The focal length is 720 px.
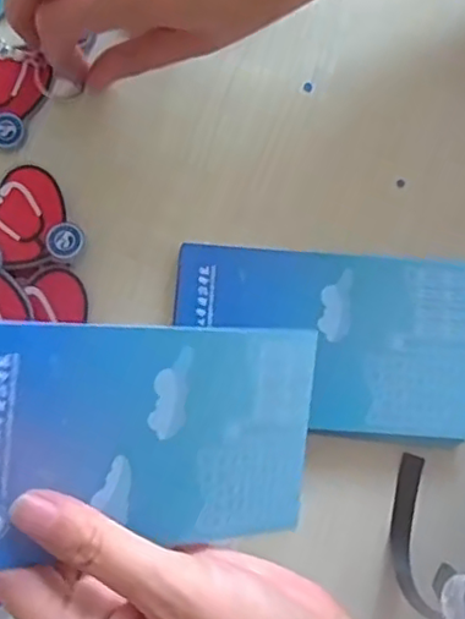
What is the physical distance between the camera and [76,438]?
0.797 ft

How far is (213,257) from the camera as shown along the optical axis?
330 mm

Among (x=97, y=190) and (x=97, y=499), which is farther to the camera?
(x=97, y=190)

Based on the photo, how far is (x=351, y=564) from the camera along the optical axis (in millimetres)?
319

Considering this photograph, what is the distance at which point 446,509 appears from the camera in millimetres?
338

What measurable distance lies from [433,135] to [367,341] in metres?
0.110

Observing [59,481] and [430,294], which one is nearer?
[59,481]

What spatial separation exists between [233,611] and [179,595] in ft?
0.057

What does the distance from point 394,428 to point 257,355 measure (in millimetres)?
91

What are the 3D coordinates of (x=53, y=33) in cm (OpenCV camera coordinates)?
(-7.6, -11.7, 29.8)

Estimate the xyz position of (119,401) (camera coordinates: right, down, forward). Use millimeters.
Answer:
(-39, 32, 249)

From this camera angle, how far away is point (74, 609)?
0.233 meters

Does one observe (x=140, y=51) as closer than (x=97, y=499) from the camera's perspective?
No

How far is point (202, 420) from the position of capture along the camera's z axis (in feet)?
0.868

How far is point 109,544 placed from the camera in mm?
228

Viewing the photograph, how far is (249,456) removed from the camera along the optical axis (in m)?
0.279

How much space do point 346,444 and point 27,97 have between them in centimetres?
22.3

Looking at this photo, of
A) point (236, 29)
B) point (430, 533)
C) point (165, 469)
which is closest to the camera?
point (165, 469)

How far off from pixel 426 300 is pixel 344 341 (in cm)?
4.3

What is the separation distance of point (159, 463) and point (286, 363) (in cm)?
6.3

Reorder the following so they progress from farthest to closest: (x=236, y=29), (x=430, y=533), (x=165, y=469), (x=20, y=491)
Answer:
1. (x=430, y=533)
2. (x=236, y=29)
3. (x=165, y=469)
4. (x=20, y=491)

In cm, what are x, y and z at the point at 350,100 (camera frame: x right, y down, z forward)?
(5.8, -10.2, 35.4)

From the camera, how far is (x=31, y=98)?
13.30 inches
